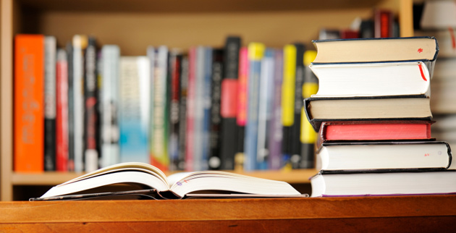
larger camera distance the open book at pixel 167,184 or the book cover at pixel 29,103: The book cover
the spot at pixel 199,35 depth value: 123.2 cm
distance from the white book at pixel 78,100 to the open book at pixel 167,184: 38.9 cm
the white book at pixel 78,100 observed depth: 107.0 cm
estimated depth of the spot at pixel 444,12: 110.6 cm
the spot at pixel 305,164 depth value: 107.8 cm
